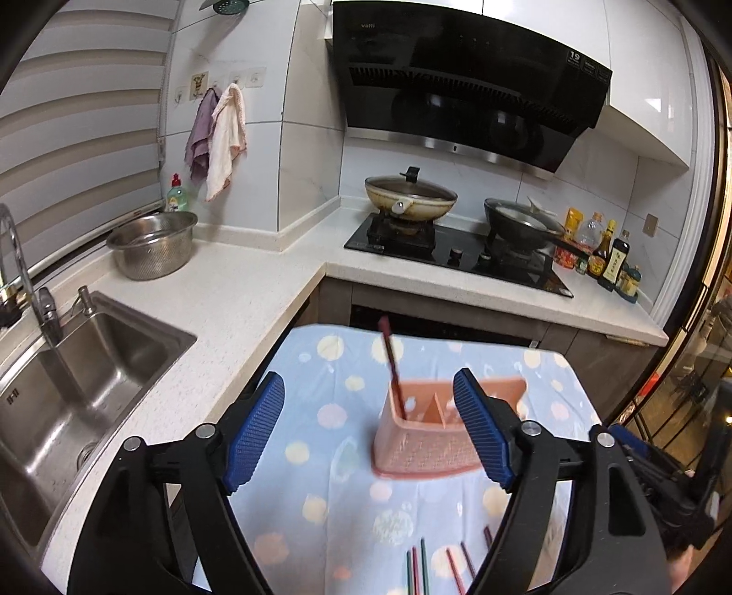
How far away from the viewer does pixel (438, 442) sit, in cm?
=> I'd say 27 cm.
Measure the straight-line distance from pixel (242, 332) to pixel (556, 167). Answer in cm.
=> It's about 122 cm.
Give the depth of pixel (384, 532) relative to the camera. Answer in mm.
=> 254 mm.
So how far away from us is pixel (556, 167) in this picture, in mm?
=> I'd say 865 mm.
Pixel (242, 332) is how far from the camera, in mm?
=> The depth is 452 mm.
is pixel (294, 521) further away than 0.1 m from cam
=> Yes
